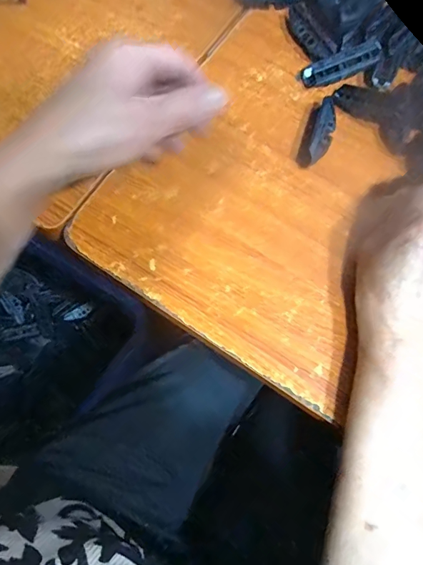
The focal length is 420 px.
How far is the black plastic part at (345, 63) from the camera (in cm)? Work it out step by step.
Endpoints: (300, 81), (381, 47)
Real span ≈ 8.3 cm
Span in pixels = √((381 - 300)² + (81 - 47)²) = 88 px
Distance from the camera = focal length × real span / span in pixels = 420 × 8.3 / 88 = 39.6 cm
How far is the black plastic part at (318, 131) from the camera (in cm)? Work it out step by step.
Endpoints: (329, 95), (307, 167)
Real span ≈ 6.8 cm
Span in pixels = √((329 - 307)² + (167 - 95)²) = 75 px
Distance from the camera = focal length × real span / span in pixels = 420 × 6.8 / 75 = 38.1 cm
